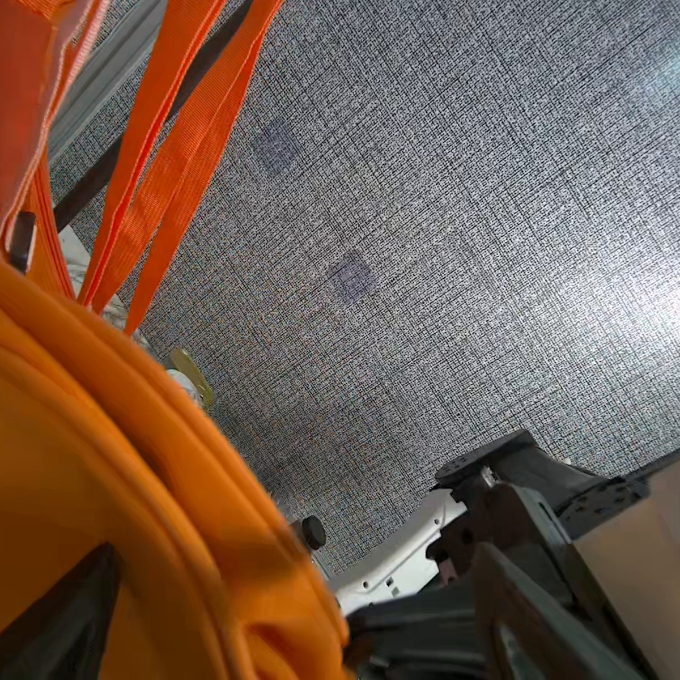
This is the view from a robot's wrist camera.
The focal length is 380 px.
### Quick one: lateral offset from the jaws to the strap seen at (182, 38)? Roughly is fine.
6 centimetres to the left.

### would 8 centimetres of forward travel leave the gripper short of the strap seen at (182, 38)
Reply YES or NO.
YES.

